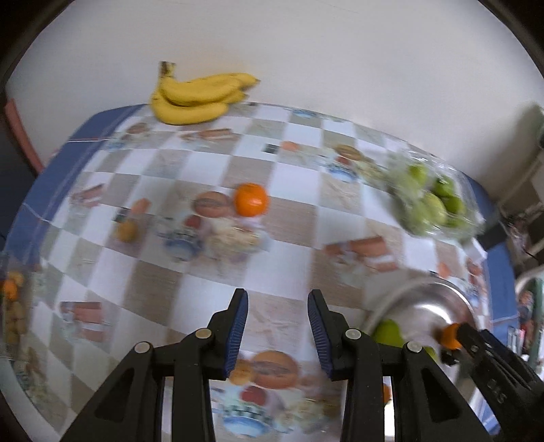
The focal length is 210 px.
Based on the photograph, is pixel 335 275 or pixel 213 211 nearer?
pixel 335 275

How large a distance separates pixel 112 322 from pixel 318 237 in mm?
266

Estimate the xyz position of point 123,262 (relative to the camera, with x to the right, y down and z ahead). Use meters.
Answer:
(-0.185, 0.029, 0.205)

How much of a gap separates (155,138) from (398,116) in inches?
19.57

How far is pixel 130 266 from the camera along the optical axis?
204mm

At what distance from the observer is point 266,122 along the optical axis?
346mm

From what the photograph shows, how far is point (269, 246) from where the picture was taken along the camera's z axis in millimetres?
233

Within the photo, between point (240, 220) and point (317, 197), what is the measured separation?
0.107m

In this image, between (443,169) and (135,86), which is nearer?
(443,169)

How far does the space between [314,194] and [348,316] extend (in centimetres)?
16.0

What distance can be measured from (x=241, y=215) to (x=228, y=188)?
0.054 m

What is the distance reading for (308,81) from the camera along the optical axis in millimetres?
327

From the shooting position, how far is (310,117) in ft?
1.192

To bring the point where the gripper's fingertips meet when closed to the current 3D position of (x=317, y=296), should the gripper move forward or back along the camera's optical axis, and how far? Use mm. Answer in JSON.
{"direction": "back", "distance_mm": 26}

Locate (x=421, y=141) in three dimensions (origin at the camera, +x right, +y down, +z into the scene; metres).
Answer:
(0.346, -0.231, 0.366)

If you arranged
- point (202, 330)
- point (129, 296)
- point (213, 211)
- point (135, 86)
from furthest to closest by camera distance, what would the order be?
point (135, 86) > point (213, 211) > point (129, 296) > point (202, 330)

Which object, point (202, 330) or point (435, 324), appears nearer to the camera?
point (202, 330)

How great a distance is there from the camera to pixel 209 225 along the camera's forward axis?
0.238 m

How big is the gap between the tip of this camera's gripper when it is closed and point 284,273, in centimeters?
9.0

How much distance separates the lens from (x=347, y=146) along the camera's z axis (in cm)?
33.3

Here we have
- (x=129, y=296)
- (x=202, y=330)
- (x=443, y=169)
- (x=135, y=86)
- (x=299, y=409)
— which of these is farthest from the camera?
(x=135, y=86)

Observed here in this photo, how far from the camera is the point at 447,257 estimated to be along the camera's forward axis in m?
0.249

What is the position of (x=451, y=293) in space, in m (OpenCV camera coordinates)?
(0.228, 0.071, 0.193)

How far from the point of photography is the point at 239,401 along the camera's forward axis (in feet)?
0.502

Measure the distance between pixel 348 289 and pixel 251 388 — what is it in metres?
0.147

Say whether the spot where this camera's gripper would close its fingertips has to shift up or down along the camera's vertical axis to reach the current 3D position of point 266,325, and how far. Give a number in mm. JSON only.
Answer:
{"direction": "down", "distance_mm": 50}

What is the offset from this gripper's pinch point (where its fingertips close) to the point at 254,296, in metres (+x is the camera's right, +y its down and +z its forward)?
(-0.022, 0.023, 0.076)
